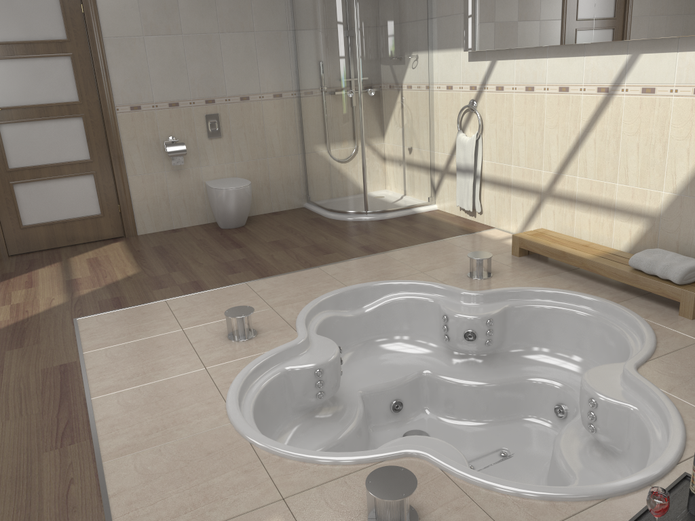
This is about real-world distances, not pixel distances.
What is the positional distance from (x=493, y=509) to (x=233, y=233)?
142 inches

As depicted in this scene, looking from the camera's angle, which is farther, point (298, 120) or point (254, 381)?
point (298, 120)

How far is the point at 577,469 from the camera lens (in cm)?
252

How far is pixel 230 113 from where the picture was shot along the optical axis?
5.18m

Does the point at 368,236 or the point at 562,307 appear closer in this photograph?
the point at 562,307

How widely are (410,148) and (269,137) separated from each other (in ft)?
4.21

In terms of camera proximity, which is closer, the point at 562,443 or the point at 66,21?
the point at 562,443

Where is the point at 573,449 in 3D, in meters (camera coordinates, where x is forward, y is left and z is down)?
(2.65, -0.99, 0.83)

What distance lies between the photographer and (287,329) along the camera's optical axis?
10.1 ft

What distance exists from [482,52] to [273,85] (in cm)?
187

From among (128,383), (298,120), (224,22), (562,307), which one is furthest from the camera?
(298,120)

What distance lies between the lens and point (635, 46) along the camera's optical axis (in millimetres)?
3271

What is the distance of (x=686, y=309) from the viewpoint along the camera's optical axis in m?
2.92

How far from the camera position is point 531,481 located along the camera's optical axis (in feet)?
9.27

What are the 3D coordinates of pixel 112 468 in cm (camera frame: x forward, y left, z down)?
(208, 81, 72)

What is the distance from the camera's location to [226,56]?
16.5 ft

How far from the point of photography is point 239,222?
5089mm

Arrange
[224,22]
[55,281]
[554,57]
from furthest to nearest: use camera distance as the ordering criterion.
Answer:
[224,22]
[55,281]
[554,57]

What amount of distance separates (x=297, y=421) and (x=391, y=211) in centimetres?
261

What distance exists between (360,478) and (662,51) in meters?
2.68

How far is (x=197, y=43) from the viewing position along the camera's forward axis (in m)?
4.92

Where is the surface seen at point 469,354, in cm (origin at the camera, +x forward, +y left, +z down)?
(340, -69, 53)

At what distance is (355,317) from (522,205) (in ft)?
5.28
